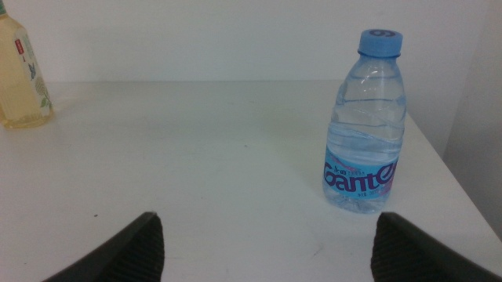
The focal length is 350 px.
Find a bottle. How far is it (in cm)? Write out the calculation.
Position in the image: (366, 124)
Edge pixels: (354, 212), (380, 30)
Size in the image = sqrt((380 - 354)**2 + (212 - 30)**2) = 184 px
Real size ~ 16.7 cm
Depth = focal length * real size / size in the image = 350 * 16.7 / 184 = 31.8 cm
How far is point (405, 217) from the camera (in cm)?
34.2
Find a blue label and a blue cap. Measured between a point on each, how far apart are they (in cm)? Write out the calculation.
Blue label: at (361, 181), depth ~ 31.5 cm
Blue cap: at (380, 42), depth ~ 26.3 cm
Gap across the image ~ 10.8 cm
Depth gap = 31.5 - 26.3 = 5.2 cm
Total distance = sqrt(gap across the image**2 + depth gap**2) = sqrt(10.8**2 + 5.2**2) = 12.0 cm
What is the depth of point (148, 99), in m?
0.577
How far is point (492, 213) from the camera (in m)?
0.563
